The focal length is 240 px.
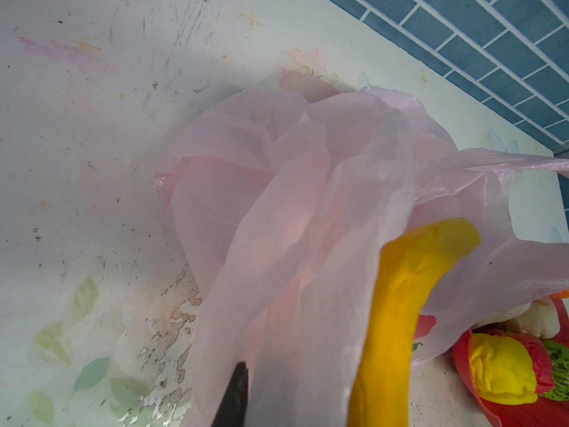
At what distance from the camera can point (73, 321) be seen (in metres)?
0.16

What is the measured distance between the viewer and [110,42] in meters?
0.23

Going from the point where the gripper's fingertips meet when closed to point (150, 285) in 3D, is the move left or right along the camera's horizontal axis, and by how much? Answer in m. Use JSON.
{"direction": "left", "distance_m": 0.106}

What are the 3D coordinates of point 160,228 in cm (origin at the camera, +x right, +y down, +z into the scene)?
(-11.5, 1.3, 20.9)

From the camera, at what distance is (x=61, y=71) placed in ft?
0.68

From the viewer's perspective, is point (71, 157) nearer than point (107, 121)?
Yes

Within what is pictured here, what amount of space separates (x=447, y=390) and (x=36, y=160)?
50.4 centimetres

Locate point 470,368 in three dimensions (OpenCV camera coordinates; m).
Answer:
(0.203, 0.159, 0.273)

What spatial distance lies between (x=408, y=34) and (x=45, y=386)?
65.5 cm

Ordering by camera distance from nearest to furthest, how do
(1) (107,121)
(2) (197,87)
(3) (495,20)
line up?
1. (1) (107,121)
2. (2) (197,87)
3. (3) (495,20)

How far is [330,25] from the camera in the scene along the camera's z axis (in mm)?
400

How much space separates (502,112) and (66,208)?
2.684 feet

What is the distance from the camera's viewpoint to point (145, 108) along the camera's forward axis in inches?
9.15

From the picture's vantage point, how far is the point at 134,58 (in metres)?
0.24

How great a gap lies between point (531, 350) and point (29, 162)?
54.1 centimetres

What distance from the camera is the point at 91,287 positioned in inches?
6.84

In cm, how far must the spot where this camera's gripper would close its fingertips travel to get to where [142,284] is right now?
15.1

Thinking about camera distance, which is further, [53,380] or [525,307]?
[525,307]

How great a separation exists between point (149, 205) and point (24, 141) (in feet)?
0.34

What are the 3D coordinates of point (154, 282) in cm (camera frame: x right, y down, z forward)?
(-11.4, 5.6, 19.5)

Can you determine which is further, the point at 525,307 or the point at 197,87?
the point at 525,307

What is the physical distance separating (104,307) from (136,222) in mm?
70

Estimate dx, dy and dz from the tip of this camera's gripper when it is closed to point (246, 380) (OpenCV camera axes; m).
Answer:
(-0.003, -0.005, -0.012)

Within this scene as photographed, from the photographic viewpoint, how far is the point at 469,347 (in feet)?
0.92

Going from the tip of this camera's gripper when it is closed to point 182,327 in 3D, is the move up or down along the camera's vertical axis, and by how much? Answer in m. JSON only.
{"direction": "down", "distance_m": 0.035}

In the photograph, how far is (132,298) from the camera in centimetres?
18.4

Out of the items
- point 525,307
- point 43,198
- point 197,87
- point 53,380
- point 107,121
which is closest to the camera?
point 53,380
